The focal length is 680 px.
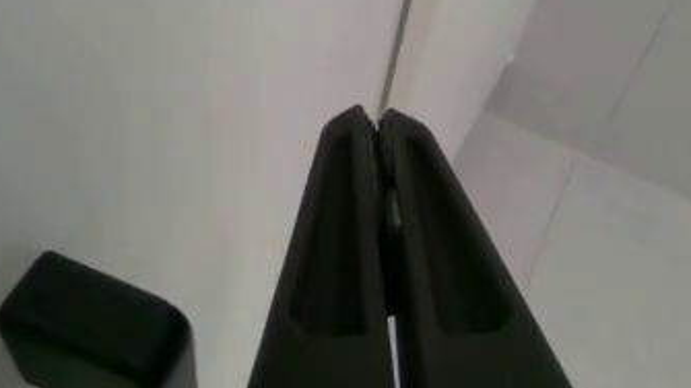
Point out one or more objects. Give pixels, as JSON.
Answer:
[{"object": "black door handle", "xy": [95, 345]}]

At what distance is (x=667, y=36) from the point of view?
920mm

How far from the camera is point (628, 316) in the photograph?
88.9cm

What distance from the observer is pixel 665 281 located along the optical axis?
92.2 centimetres

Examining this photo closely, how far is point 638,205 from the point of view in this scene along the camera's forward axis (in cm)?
98.6

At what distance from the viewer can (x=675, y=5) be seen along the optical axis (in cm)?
92.0

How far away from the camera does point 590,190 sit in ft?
3.29

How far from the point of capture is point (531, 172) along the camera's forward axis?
3.362ft

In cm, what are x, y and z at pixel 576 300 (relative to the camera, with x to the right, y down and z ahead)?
(30.4, 14.0, 90.1)

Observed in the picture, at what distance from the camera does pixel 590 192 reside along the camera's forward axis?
100.2cm
